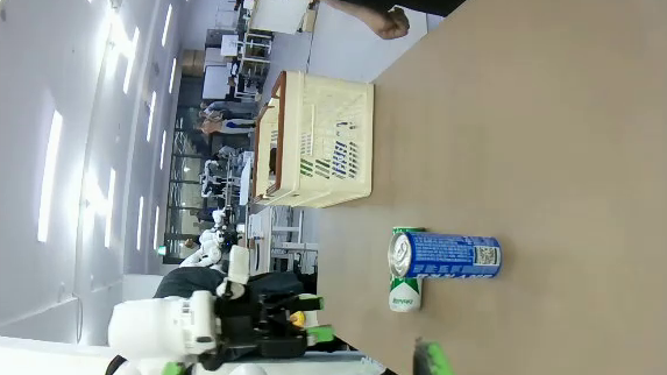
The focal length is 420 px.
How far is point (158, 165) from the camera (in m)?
4.845
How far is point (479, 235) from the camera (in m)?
0.519
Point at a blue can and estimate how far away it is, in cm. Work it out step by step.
Position in the image: (448, 255)
Endpoints: (445, 234), (445, 277)
Size in pixels = 277 - 234 = 43 px
True size ≈ 4.9 cm
Depth = focal length * true size / size in pixels = 420 * 4.9 / 43 = 47.9 cm
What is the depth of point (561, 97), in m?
0.374
